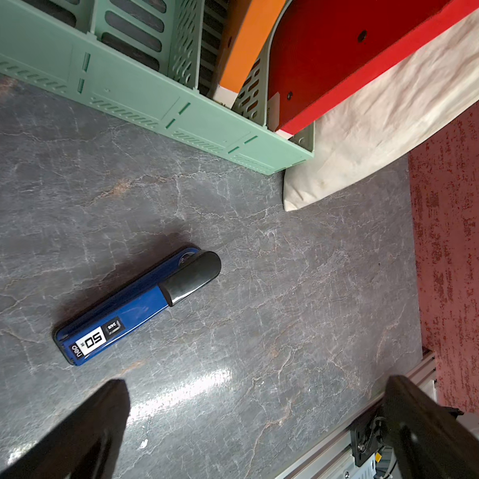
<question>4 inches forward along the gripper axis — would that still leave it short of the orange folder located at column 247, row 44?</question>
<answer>yes</answer>
